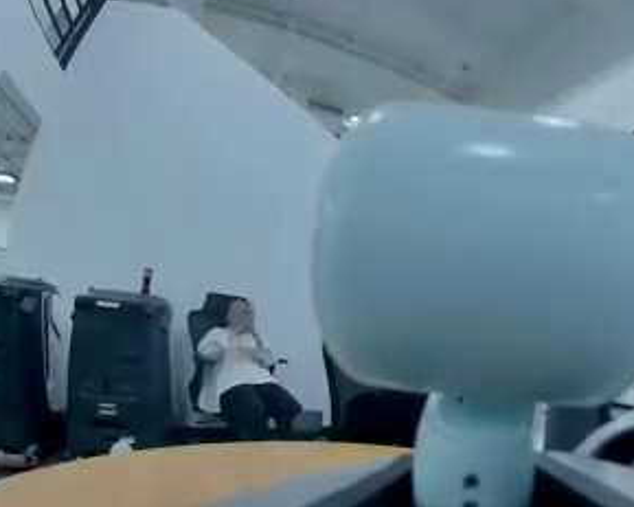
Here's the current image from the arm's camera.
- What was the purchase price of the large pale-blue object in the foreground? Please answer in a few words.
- Cannot be determined from the photo.
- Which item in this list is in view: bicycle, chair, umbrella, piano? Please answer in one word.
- Chair
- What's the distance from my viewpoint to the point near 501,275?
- 0.2 feet
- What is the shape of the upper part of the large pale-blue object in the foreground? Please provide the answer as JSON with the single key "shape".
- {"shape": "wide and rounded"}
